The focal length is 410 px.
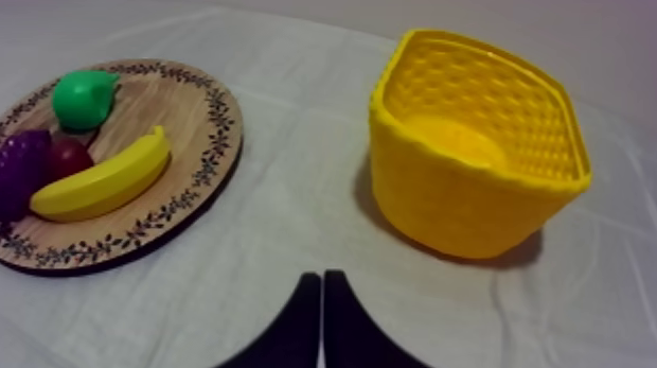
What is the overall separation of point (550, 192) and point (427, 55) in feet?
0.681

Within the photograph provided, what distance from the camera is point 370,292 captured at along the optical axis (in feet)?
0.979

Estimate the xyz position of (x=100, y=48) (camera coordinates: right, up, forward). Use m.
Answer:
(-0.327, 0.195, 0.502)

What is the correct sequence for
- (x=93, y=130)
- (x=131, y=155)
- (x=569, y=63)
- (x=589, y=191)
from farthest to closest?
(x=569, y=63) > (x=589, y=191) > (x=93, y=130) > (x=131, y=155)

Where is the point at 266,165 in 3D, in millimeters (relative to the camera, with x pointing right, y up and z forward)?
(-57, 17, 379)

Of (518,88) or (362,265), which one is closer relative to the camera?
(362,265)

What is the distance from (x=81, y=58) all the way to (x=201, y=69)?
0.626ft

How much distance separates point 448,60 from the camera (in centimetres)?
40.9

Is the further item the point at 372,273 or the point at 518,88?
the point at 518,88

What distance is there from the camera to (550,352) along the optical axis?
0.274 meters

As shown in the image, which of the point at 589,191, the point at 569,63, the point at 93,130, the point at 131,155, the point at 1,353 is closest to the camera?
the point at 1,353

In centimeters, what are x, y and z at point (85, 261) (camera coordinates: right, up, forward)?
(-18.4, -5.8, 26.8)

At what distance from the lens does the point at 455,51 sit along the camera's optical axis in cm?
40.3

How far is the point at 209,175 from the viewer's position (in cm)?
34.2

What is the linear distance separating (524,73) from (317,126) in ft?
0.749

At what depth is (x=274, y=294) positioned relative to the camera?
0.288 meters

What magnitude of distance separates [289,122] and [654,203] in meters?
0.492

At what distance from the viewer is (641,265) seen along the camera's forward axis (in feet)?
1.147

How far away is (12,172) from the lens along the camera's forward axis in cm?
27.6

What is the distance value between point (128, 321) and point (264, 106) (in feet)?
0.884

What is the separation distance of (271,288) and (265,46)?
1.197 feet

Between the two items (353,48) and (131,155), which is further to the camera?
(353,48)

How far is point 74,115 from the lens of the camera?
14.11 inches
